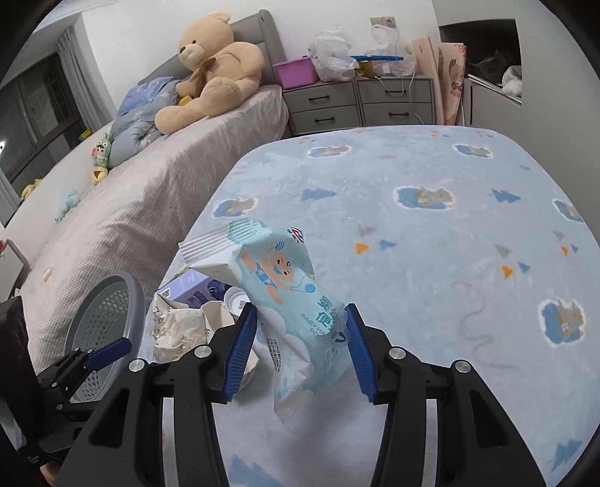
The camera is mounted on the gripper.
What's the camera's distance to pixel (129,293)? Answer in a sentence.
Pixel (129,293) appears at a camera distance of 268 millimeters.

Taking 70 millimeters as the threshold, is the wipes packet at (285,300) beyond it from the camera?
Yep

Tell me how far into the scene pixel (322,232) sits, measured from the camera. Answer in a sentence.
Looking through the camera, pixel (322,232) is about 279 millimeters away.

